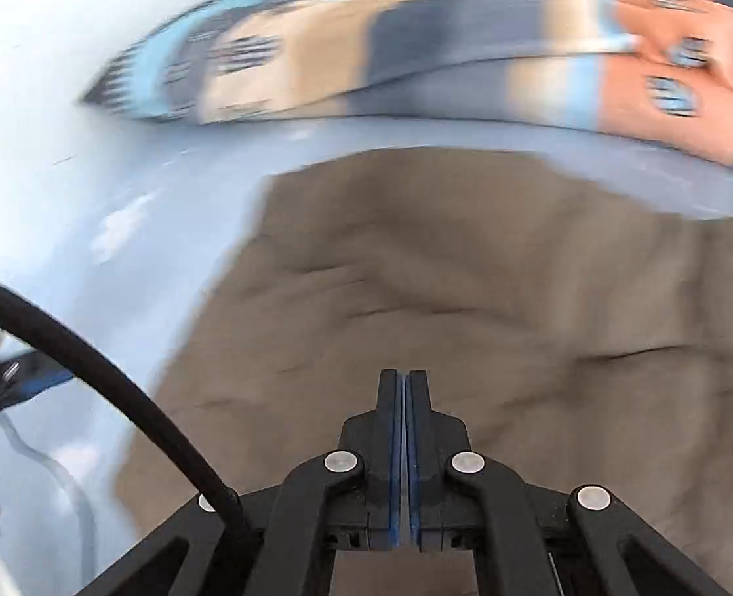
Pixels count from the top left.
| depth to the surface at (98,475) (centimeters) | 25.8 |
| depth margin the surface at (77,92) over the surface at (577,167) (centimeters) | 24.5 |
| depth reading for the surface at (245,29) (centimeters) | 49.0 |
| depth reading for the surface at (615,103) (centimeters) | 30.3 |
| the surface at (602,133) observed depth (centimeters) | 34.6 |
| the surface at (467,109) depth (from camera) (centimeters) | 40.3 |
